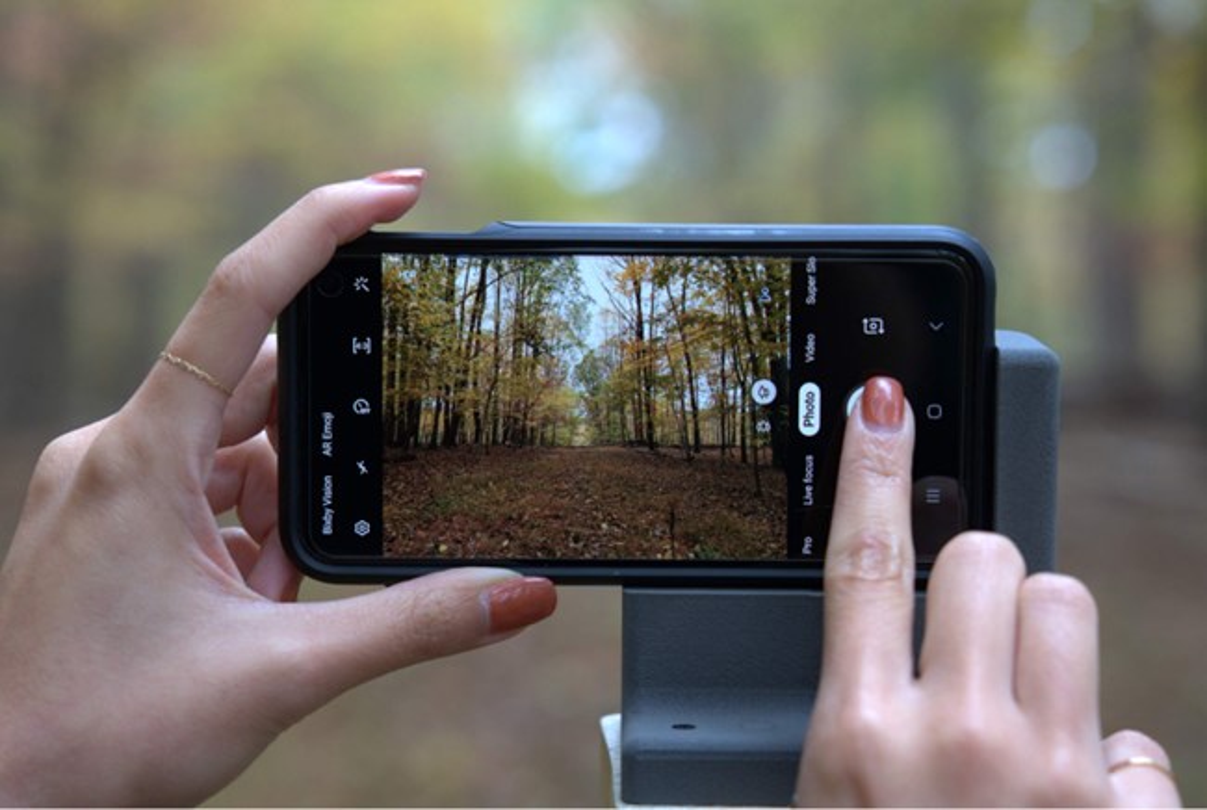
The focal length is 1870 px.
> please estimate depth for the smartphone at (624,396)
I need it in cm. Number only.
41.4
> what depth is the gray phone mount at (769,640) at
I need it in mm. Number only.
400
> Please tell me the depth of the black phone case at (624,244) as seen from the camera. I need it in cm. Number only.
40.7
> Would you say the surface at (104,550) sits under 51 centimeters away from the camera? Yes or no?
Yes
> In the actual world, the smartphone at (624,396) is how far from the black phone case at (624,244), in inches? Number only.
1.3
